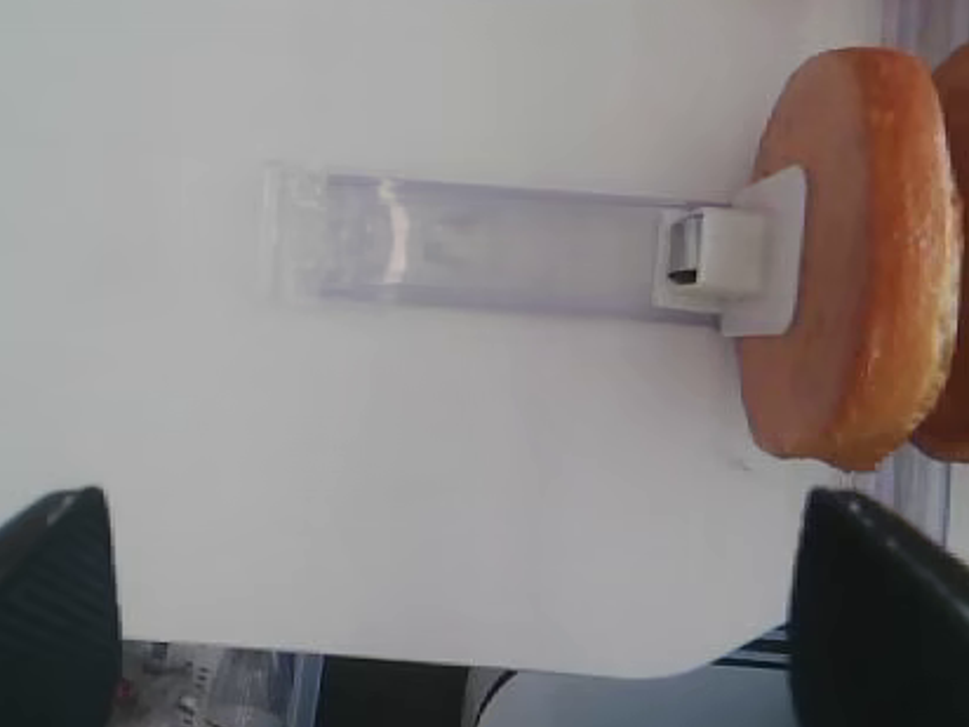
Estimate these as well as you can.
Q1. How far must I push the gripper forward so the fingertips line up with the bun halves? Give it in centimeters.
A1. 10.4

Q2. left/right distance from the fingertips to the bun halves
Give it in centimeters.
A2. 8.0 to the right

